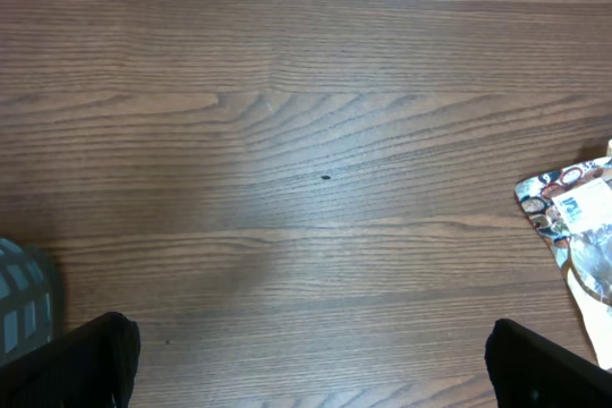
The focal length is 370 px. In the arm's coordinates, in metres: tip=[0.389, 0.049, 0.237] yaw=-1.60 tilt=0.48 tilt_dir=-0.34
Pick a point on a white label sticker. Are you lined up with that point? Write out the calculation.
White label sticker: pixel (588, 205)
Spot straight below the gripper: (267, 240)
Error right in the picture ≈ 0.306 m
Error up in the picture ≈ 0.034 m
Picture right, in the arm's axes = (cos(yaw), sin(yaw)) = (cos(-1.60), sin(-1.60)) = (-0.029, -1.000)
Picture up, in the arm's axes = (-sin(yaw), cos(yaw)) = (1.000, -0.029)
Move = error right * picture right + error up * picture up = 0.306 * (-0.029, -1.000) + 0.034 * (1.000, -0.029) = (0.025, -0.307) m
Target = tip + move = (0.389, 0.049) + (0.025, -0.307) = (0.414, -0.258) m
Length of the move = sqrt(0.025^2 + (-0.307)^2) = 0.308 m
Lined up (within 0.02 m)? 0.308 >= 0.02, so no
